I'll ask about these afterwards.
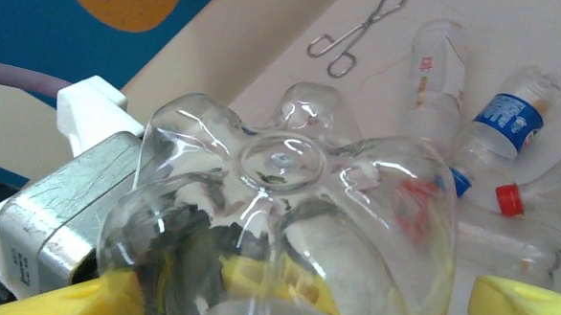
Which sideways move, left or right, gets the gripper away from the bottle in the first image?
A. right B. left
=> B
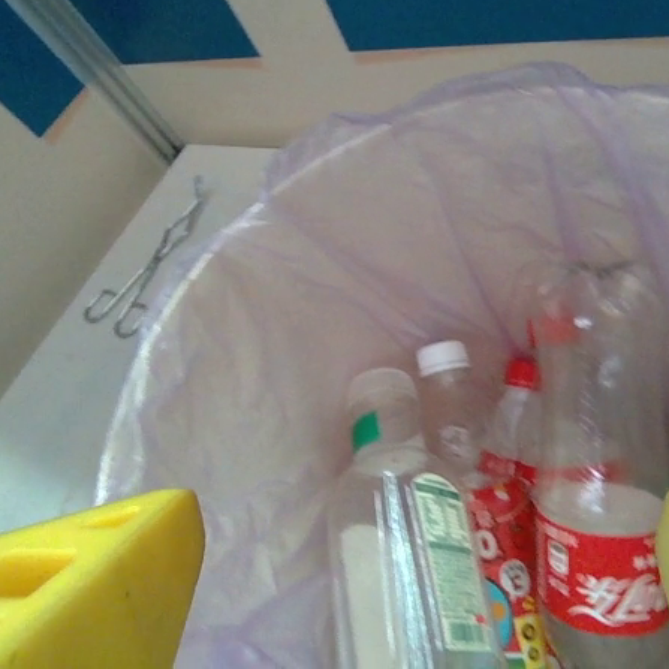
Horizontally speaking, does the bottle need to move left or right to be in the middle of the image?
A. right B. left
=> B
